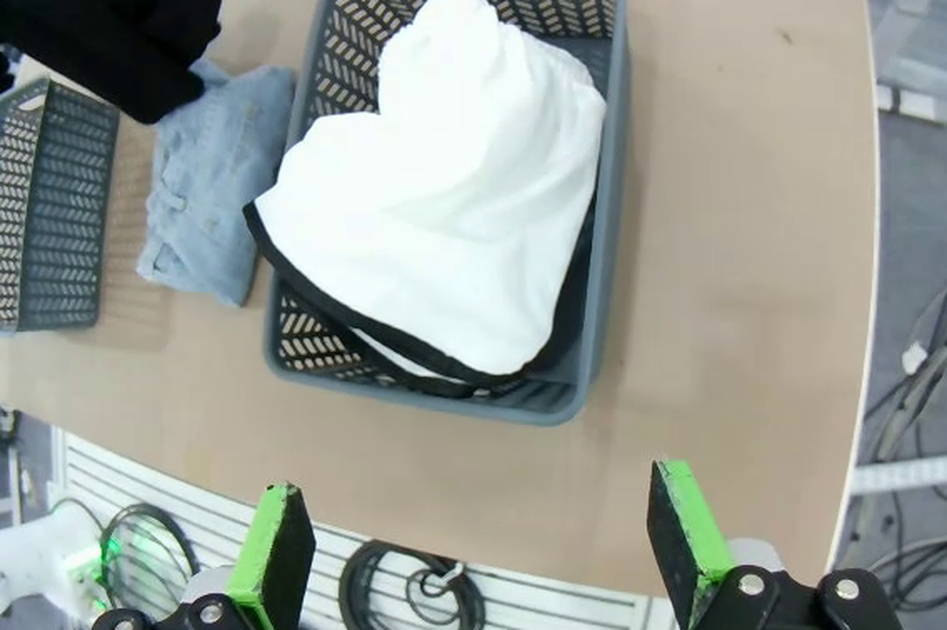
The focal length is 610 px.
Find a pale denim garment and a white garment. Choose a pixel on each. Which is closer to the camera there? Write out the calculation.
Pale denim garment: pixel (219, 147), depth: about 49.5 cm
White garment: pixel (430, 210), depth: about 33.1 cm
Compare the depths: 33.1 < 49.5
Answer: white garment
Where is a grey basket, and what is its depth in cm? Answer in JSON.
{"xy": [45, 135], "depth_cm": 51.2}
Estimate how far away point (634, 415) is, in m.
0.448
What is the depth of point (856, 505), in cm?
117.2
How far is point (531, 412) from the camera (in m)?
0.343
